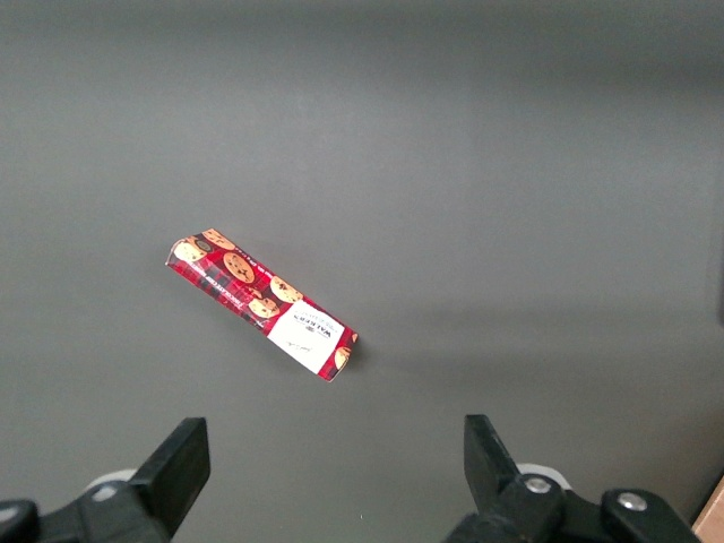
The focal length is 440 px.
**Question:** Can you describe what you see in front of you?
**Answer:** A red packet with pictures of cookies and a white label lies at an angle on a plain grey surface. Two black gripper fingers reach in from the bottom of the view. A bit of something light brown shows in the bottom right corner.

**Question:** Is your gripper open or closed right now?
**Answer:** My gripper is open, with a wide gap between its two fingers.

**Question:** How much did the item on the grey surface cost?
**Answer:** I can't tell its price from this photo.

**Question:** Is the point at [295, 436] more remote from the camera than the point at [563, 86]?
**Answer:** Yes

